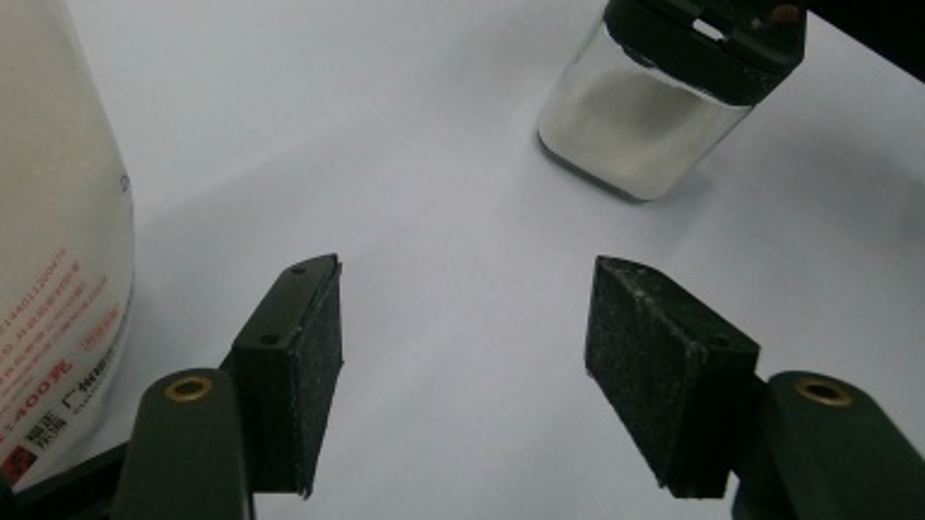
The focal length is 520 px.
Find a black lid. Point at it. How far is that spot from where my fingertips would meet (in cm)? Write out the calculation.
Where the fingertips would meet: at (461, 318), depth ≈ 11.2 cm
Black lid: at (738, 66), depth ≈ 18.9 cm
Ahead = object depth − fingertip depth = 18.9 − 11.2 = 7.7 cm
Right of the fingertips ≈ 10.9 cm
Down from the fingertips ≈ -8.8 cm
Distance = √(ahead² + right² + down²) = √(7.7² + 10.9² + (-8.8)²) = 16.0 cm
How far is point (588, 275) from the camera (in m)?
0.228
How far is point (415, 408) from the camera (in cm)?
18.0
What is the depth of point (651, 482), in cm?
18.9
